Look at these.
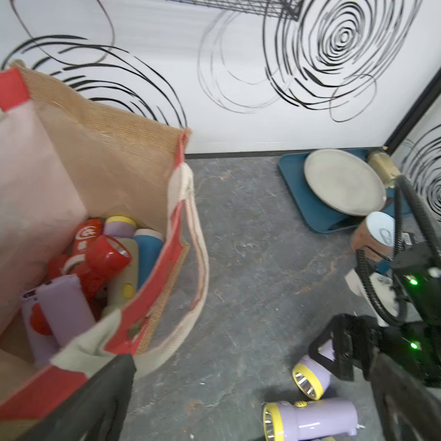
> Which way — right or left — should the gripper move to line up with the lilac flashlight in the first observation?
right
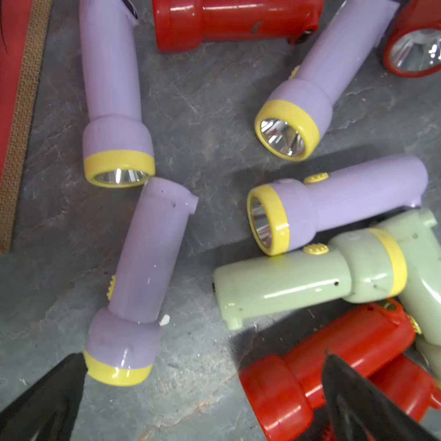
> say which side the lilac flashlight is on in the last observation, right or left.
left
